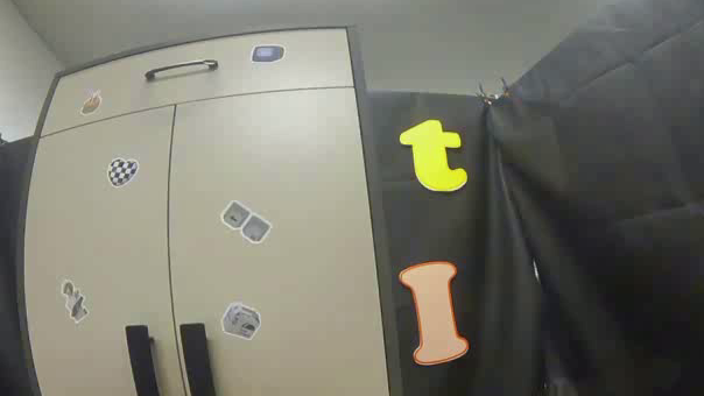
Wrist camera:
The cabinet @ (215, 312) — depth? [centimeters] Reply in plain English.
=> The distance between the lens and the cabinet @ (215, 312) is 39.7 cm.
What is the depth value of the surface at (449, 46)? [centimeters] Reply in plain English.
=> Relative to the camera, the surface at (449, 46) sits at a depth of 142.1 cm.
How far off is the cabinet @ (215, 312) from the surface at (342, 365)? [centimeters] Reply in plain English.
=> The straight-line distance between the surface at (342, 365) and the cabinet @ (215, 312) is 16.5 cm.
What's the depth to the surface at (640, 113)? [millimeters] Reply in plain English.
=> The distance from the camera to the surface at (640, 113) is 608 mm.
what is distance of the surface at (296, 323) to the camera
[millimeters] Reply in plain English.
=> The surface at (296, 323) sits 401 mm from the camera.
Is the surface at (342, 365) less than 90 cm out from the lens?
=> yes
